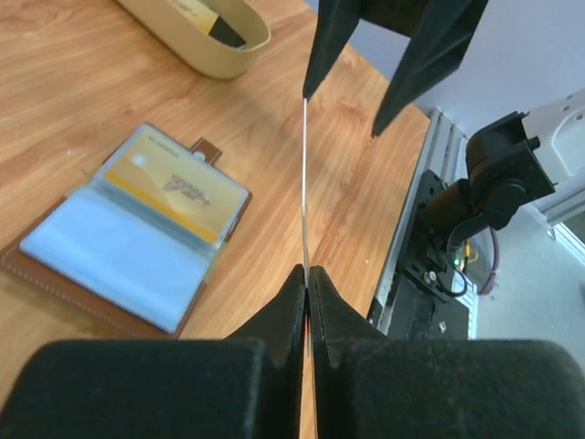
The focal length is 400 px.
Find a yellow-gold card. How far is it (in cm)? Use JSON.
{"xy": [154, 169], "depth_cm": 27.8}
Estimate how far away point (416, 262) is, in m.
0.42
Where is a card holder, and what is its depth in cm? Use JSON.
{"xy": [14, 261], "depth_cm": 20.2}
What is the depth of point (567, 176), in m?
0.35
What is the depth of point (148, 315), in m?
0.23
